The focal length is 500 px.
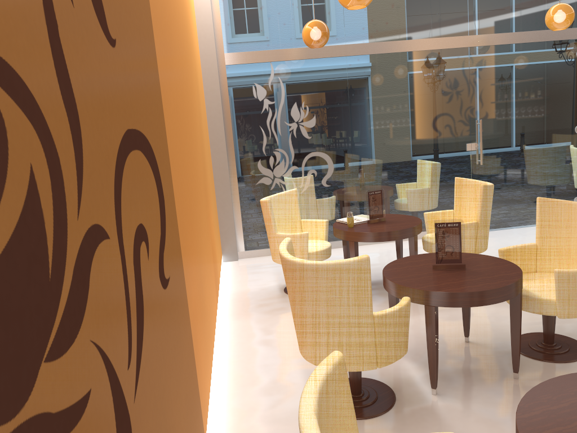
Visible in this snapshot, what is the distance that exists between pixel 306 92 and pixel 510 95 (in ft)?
9.07

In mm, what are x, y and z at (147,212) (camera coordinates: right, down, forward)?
(-472, -12, 1671)

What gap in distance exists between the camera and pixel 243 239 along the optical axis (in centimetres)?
665

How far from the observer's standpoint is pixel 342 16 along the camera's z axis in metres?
6.30

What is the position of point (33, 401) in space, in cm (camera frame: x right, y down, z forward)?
(-35, 26, 69)

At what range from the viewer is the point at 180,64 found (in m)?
3.43

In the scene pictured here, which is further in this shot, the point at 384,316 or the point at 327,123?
the point at 327,123

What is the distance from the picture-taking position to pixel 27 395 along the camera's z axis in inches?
26.7

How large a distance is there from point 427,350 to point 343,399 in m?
1.70

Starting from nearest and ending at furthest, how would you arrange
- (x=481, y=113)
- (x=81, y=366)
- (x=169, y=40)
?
(x=81, y=366), (x=169, y=40), (x=481, y=113)

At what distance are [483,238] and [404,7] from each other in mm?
3322

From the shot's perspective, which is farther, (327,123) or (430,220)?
(327,123)

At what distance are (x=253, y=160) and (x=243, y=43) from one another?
1.46 meters

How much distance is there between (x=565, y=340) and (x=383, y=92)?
391cm

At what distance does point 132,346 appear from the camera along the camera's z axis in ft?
4.19

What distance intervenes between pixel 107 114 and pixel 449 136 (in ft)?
20.0

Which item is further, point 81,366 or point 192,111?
point 192,111

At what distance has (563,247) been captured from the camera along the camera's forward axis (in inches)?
144

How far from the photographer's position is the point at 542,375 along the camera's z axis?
10.5ft

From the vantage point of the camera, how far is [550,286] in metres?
3.44

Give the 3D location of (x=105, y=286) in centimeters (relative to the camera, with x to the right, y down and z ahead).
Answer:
(-40, 15, 110)

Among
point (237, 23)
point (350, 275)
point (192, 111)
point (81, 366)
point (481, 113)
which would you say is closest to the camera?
point (81, 366)

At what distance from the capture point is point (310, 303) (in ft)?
8.91
